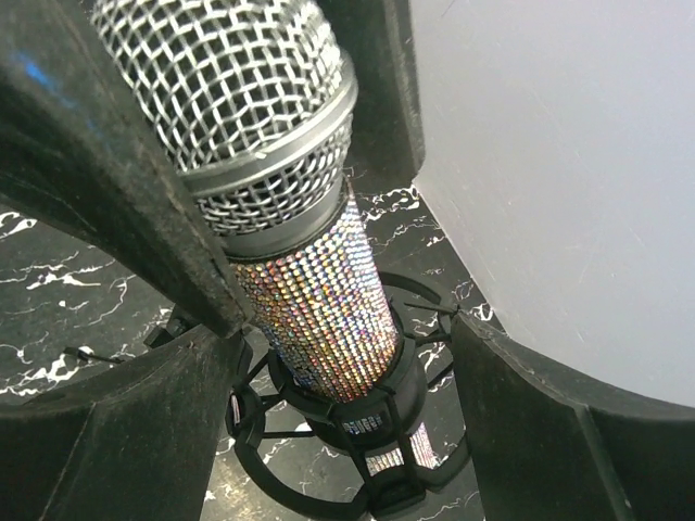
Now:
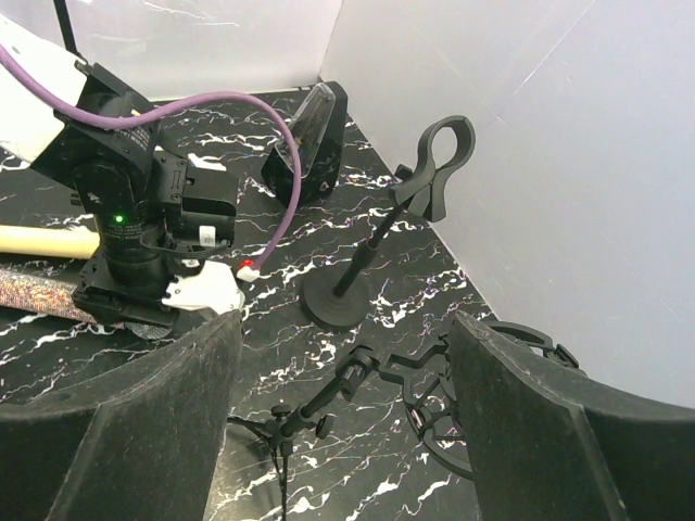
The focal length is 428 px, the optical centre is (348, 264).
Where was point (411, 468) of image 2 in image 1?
hidden
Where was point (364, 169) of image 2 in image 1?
hidden
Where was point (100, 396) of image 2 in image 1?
on the gripper
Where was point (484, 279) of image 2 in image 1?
[439, 199]
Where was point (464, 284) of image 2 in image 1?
[416, 204]
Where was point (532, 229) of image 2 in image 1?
[494, 141]
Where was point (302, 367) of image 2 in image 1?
hidden
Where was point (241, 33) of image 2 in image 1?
out of view
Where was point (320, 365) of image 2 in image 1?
hidden
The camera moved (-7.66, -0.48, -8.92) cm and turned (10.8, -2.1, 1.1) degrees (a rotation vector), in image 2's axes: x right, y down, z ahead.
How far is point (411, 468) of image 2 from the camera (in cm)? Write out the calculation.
In image 1: hidden, so can't triangulate
Depth by eye ≈ 55.5 cm
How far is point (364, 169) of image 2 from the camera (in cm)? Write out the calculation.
In image 1: hidden, so can't triangulate
Depth by eye ≈ 84.1 cm
